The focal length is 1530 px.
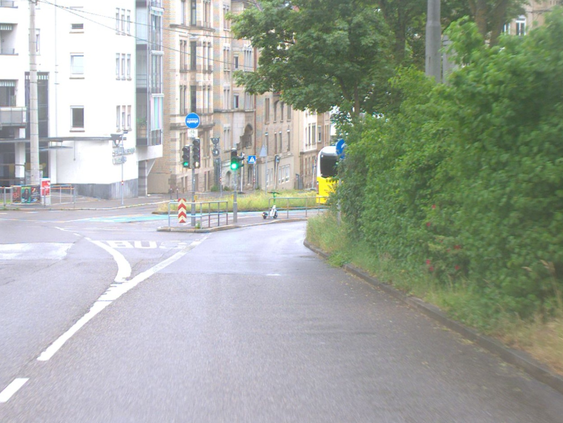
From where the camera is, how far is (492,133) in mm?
15937

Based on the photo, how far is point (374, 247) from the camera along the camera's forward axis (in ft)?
105

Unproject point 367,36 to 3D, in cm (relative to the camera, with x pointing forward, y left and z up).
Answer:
(4020, -225, 453)

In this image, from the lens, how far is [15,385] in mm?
12634

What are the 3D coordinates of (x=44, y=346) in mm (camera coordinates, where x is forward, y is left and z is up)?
(15885, 2464, -1389)

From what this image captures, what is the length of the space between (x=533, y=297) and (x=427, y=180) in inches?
316

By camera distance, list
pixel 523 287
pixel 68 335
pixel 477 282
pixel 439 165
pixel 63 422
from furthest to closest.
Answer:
pixel 439 165 > pixel 477 282 > pixel 68 335 > pixel 523 287 > pixel 63 422

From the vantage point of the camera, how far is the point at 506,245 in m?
15.4

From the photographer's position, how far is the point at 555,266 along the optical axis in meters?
14.6

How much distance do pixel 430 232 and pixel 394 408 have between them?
37.2 ft

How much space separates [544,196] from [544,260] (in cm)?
60

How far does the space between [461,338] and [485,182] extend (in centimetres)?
191

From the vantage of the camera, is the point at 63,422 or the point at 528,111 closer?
the point at 63,422

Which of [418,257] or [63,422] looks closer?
[63,422]

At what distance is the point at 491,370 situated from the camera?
45.2 ft

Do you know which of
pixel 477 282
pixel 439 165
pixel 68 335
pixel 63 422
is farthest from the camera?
pixel 439 165

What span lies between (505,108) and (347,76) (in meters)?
25.7

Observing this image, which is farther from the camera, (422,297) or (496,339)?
(422,297)

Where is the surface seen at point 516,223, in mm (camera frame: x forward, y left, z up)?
(15609, -2376, -119)

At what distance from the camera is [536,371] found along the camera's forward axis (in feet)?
43.6

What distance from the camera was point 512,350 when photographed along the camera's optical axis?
47.2 ft

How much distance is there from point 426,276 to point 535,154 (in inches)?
283

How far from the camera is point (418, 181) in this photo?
2350cm
